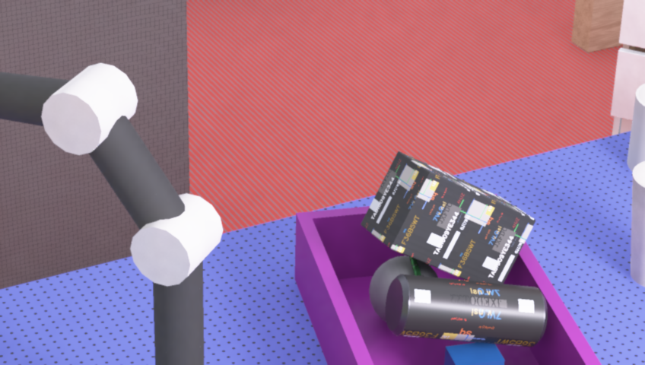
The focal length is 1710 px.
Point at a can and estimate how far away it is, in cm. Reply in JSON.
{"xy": [465, 311], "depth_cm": 146.8}
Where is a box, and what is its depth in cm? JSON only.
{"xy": [446, 221], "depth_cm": 151.8}
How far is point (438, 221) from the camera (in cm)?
151.5
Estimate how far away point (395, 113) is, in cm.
379.0
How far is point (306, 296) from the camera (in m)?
1.62
